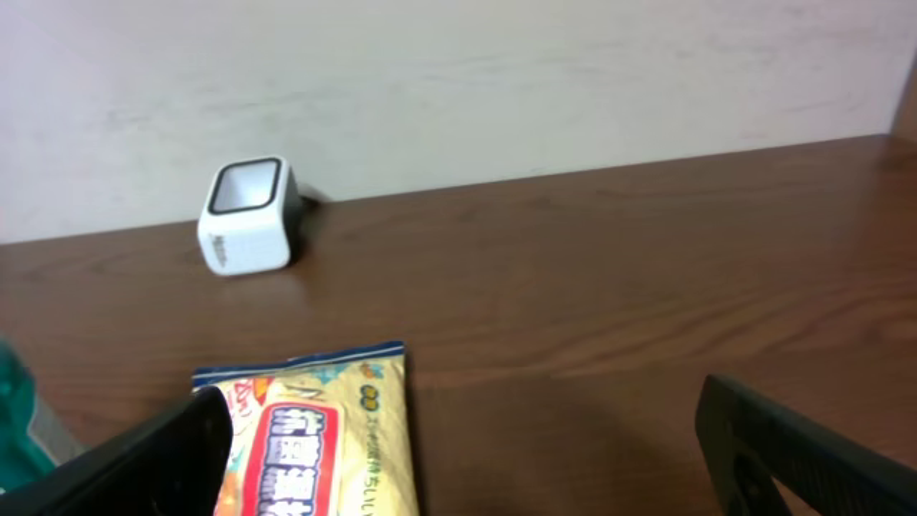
### Is the packet @ [320, 453] less than 9 cm from where the fingers end?
Nope

